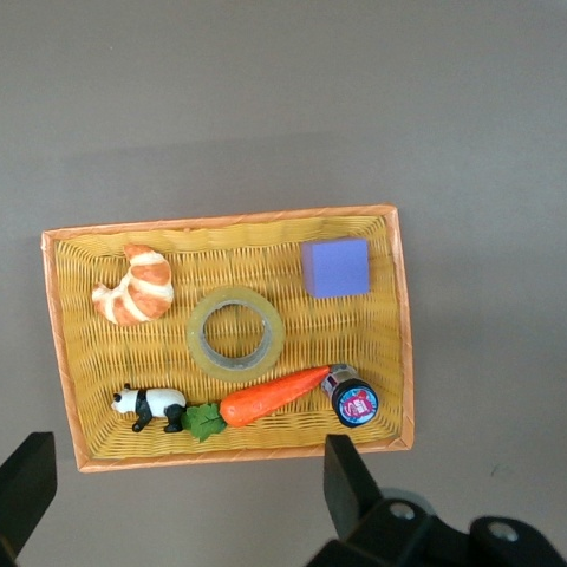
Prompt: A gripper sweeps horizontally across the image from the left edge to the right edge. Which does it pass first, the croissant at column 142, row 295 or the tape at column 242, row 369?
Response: The croissant

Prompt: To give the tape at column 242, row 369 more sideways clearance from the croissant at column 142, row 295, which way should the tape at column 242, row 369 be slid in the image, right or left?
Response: Right

